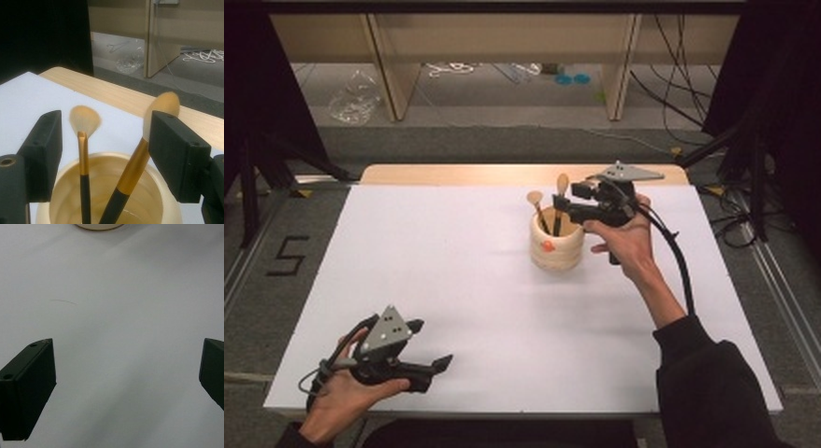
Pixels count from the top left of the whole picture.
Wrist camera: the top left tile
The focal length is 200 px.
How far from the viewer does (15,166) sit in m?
0.06

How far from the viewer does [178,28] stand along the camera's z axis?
1579 millimetres

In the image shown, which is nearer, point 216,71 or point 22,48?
point 22,48

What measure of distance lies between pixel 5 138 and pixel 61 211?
9.13 inches

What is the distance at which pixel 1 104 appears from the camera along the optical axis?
0.44 meters

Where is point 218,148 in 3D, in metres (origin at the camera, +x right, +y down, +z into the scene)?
(0.166, 0.056, 0.339)

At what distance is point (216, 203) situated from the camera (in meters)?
0.07

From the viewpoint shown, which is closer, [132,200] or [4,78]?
[132,200]

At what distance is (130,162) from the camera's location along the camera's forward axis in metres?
0.16

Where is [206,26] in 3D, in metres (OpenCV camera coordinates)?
(0.643, -0.586, 1.471)

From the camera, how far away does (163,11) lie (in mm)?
1564

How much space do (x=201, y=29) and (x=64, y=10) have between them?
3.191ft

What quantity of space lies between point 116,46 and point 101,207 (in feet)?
8.92

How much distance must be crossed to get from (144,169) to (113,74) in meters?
2.04

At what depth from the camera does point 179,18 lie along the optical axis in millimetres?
1536

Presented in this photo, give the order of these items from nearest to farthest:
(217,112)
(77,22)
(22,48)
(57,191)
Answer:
(57,191)
(22,48)
(77,22)
(217,112)

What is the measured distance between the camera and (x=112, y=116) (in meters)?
0.38
